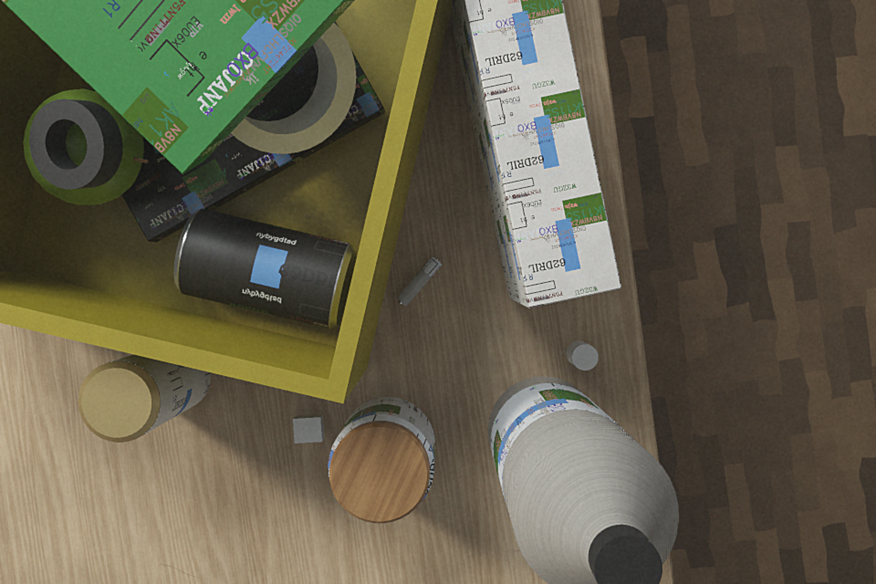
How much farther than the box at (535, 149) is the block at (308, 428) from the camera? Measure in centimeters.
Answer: by 14.6cm
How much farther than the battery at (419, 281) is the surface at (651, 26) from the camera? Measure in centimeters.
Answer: by 78.0cm
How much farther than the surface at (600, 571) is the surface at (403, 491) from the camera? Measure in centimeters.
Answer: by 20.6cm
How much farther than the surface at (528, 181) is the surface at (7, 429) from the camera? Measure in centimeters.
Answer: by 16.1cm
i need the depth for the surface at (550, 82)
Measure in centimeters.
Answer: 52.7cm, roughly.
